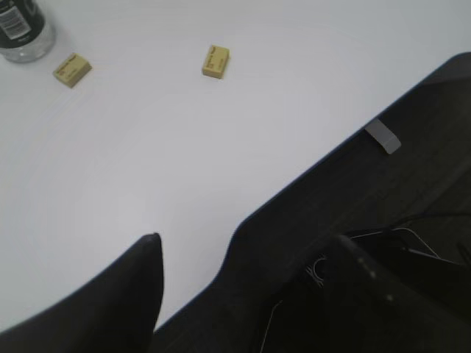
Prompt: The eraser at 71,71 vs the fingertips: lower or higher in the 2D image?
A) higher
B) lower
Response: A) higher

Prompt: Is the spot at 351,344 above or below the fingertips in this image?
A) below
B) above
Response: A) below

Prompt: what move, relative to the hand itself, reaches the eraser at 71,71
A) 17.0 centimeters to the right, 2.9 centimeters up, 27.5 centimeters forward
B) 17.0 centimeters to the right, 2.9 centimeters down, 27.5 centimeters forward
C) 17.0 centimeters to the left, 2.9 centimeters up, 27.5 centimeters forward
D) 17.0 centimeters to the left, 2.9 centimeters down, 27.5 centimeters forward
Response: C) 17.0 centimeters to the left, 2.9 centimeters up, 27.5 centimeters forward

